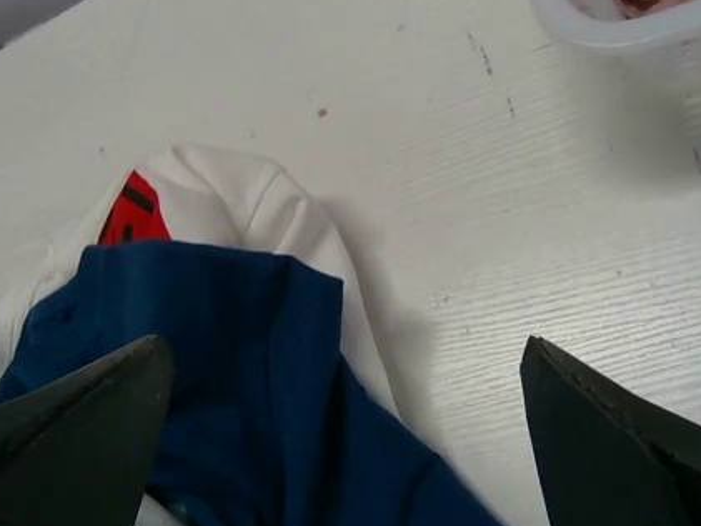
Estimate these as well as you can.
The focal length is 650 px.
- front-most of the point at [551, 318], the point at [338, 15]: the point at [551, 318]
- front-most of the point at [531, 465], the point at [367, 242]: the point at [531, 465]
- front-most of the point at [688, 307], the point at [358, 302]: the point at [688, 307]
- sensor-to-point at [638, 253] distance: 31.0 centimetres
